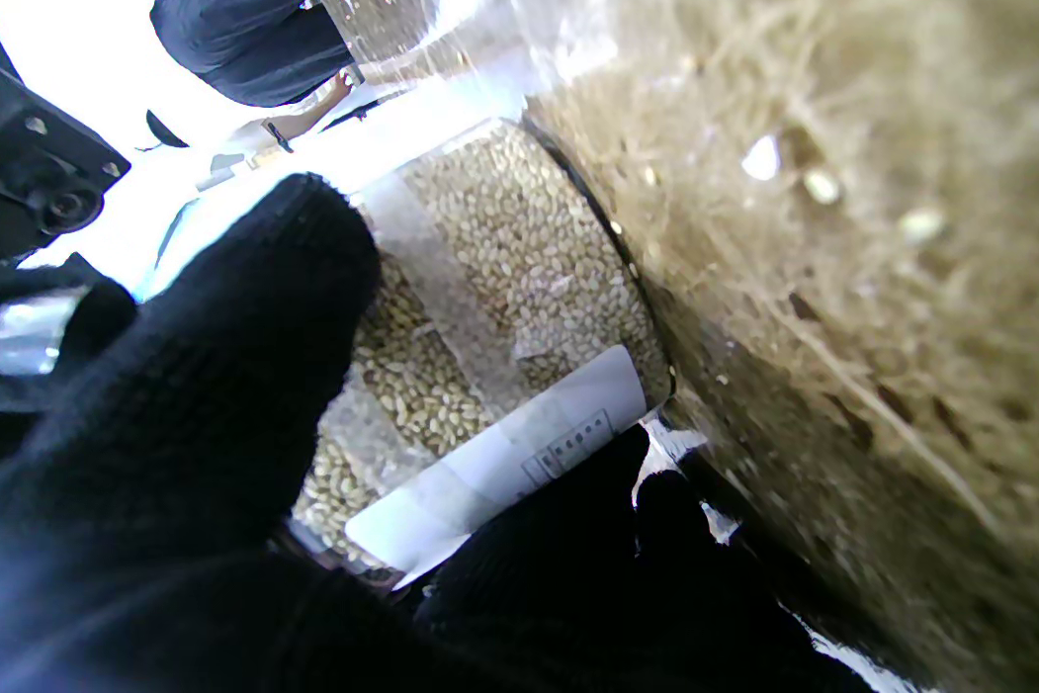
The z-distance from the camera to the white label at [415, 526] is 10.2 centimetres.
